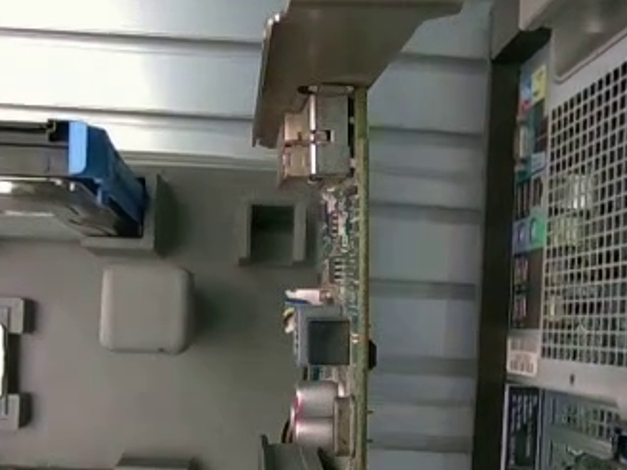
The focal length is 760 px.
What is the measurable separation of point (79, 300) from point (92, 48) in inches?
5.20

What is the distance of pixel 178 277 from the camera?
0.790 feet

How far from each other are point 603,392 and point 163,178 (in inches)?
8.98

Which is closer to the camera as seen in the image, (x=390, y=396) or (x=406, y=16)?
(x=406, y=16)

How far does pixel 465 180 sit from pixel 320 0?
0.989 ft

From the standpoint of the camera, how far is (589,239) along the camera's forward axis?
0.303 meters

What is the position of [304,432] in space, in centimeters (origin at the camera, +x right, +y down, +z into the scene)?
(-0.2, 4.1, 15.3)

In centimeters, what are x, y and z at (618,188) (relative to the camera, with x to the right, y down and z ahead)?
(11.1, -1.6, 28.6)

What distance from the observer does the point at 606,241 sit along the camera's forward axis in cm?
28.9

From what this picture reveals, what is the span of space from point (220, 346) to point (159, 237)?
0.065m

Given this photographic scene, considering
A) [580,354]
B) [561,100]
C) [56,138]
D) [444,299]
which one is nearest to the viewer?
[56,138]

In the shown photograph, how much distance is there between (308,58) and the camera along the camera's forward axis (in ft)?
0.421

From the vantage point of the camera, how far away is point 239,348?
379 mm

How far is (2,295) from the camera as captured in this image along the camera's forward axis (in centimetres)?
36.9

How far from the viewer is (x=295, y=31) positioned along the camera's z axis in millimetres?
120

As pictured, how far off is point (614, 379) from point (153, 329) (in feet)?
0.539

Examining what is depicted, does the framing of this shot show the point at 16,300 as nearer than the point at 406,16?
No

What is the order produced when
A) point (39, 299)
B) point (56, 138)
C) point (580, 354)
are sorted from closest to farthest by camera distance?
point (56, 138) → point (580, 354) → point (39, 299)

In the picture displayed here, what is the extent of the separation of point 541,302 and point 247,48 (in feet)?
0.643

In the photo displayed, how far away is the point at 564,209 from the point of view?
329 millimetres

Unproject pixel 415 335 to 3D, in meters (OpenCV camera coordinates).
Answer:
(0.053, 0.052, 0.392)

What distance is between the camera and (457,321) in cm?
39.4

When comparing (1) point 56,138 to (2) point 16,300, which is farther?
(2) point 16,300
